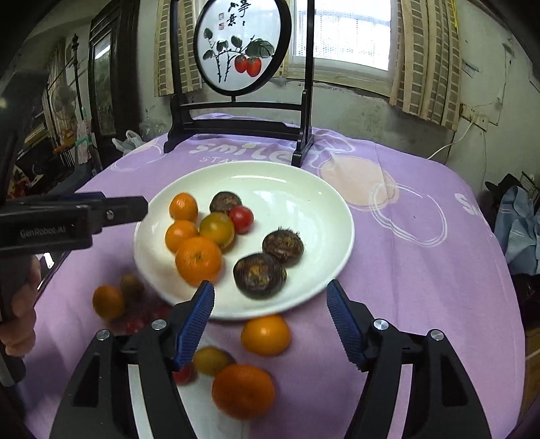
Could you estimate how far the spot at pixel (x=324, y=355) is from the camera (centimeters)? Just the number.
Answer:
14.9
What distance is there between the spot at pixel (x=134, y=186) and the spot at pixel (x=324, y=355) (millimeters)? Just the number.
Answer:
412
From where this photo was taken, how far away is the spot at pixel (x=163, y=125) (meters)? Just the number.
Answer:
1.231
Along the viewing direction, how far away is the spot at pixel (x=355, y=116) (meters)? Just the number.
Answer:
0.843
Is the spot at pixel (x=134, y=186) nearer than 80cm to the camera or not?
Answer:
yes
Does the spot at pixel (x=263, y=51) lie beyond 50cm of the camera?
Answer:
no
